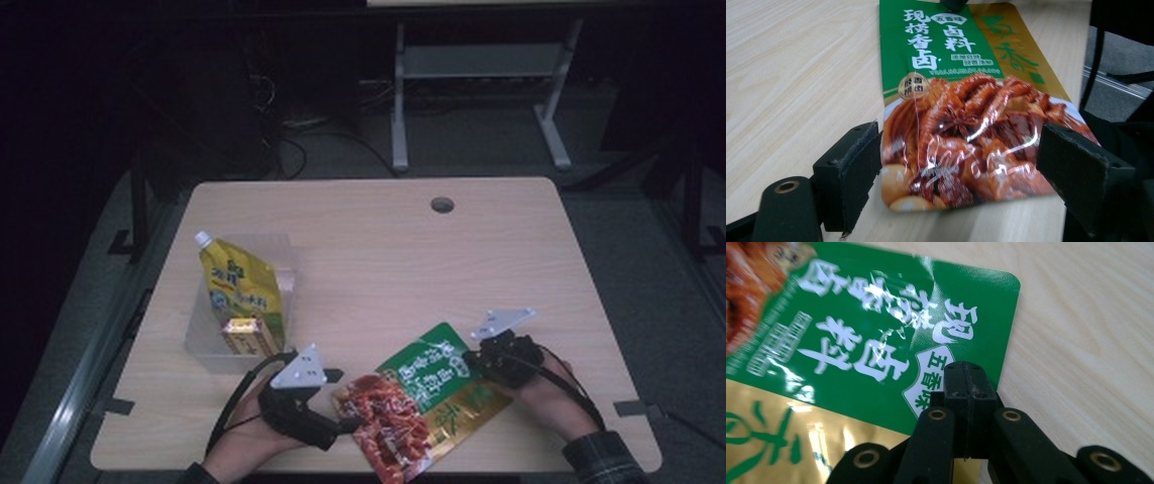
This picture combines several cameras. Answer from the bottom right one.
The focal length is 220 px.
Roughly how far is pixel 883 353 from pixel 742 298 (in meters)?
0.084

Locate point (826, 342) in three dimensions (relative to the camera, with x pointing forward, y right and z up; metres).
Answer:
(0.113, -0.059, 0.010)

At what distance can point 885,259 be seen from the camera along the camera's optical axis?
0.135 meters

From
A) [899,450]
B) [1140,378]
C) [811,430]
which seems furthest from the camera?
[1140,378]

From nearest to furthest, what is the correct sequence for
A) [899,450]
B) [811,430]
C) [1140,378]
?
[899,450] < [811,430] < [1140,378]

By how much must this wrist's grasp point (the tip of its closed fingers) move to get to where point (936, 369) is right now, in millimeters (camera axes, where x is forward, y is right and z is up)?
(4, -11, 3)

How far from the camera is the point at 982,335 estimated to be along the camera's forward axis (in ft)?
0.410

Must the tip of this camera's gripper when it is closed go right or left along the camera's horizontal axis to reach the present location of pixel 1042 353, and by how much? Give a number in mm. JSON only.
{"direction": "right", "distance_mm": 50}

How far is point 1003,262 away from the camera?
14.7 cm

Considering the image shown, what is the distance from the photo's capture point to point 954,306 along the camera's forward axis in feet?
0.424

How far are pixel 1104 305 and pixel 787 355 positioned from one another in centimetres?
18.6

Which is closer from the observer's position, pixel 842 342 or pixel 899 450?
pixel 899 450

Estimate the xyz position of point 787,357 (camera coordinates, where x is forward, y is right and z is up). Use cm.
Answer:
(10.9, -7.6, 0.3)

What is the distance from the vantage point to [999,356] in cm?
12.2

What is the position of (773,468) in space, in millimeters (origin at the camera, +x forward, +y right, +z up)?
(96, -73, -46)

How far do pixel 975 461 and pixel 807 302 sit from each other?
120mm

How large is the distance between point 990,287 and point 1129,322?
0.289 ft

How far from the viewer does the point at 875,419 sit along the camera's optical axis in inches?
4.11

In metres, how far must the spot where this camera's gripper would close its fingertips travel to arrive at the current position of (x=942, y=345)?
0.020

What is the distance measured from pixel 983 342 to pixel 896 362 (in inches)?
1.96

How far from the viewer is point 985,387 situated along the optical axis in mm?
79

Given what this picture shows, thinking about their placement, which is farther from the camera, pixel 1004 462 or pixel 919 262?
pixel 919 262

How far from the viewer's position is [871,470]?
5.1cm

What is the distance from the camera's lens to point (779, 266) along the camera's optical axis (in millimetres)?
127

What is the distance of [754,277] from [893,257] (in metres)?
0.079

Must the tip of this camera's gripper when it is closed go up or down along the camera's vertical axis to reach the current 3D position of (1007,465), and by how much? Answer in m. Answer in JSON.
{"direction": "down", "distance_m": 0.023}
